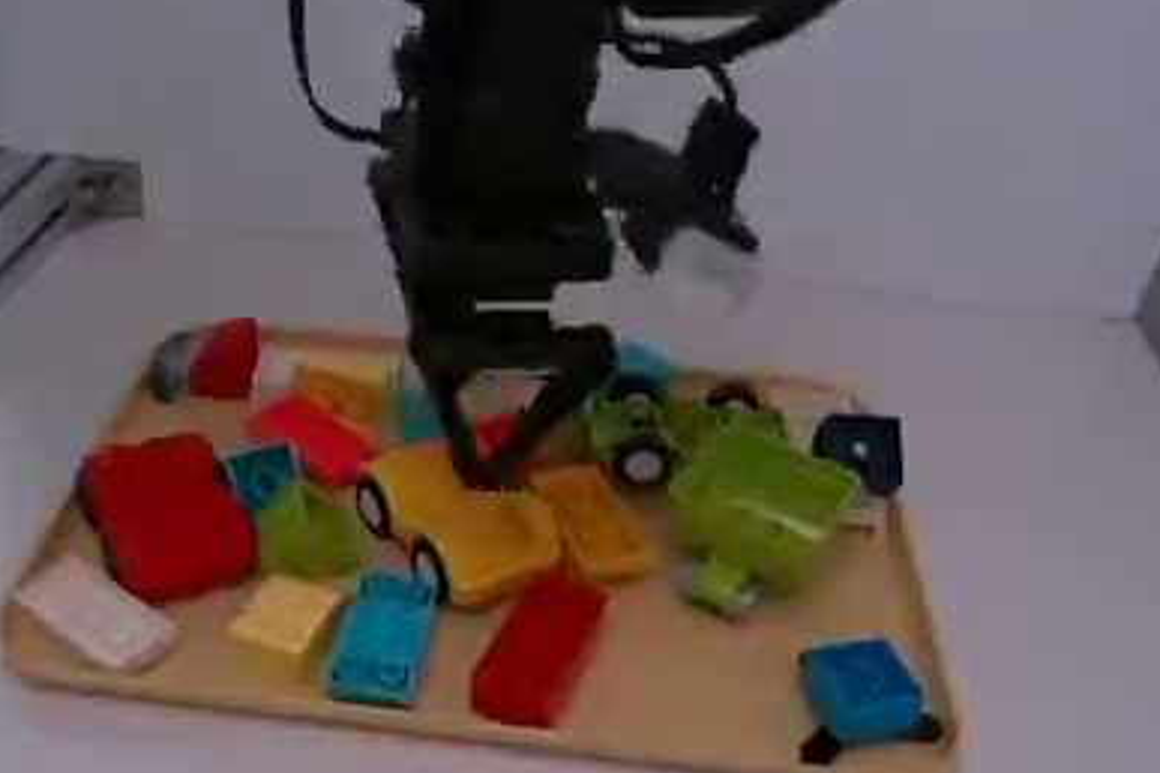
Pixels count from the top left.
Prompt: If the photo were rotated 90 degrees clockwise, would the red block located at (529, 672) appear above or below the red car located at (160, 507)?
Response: below

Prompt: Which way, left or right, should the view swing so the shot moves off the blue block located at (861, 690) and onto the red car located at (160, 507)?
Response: left

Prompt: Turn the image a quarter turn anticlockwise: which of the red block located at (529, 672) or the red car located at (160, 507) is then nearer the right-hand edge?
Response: the red block

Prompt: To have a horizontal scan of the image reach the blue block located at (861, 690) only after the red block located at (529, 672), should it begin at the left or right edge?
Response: left

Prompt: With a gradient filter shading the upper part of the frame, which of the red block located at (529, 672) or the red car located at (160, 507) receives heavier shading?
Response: the red car

